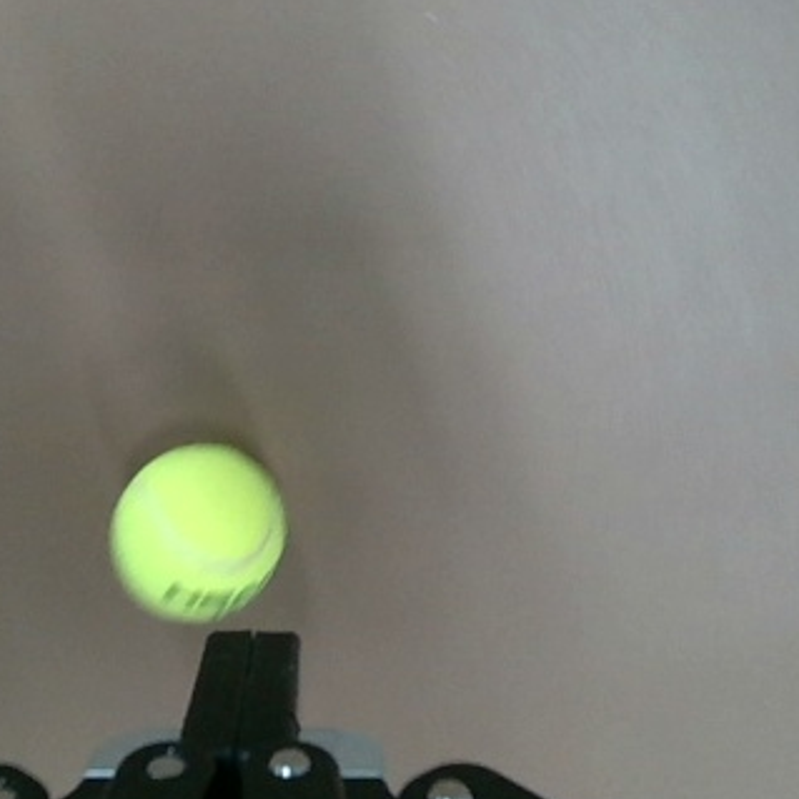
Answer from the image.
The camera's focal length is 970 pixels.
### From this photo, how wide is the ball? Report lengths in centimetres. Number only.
6.8

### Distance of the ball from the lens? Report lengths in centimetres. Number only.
34.3

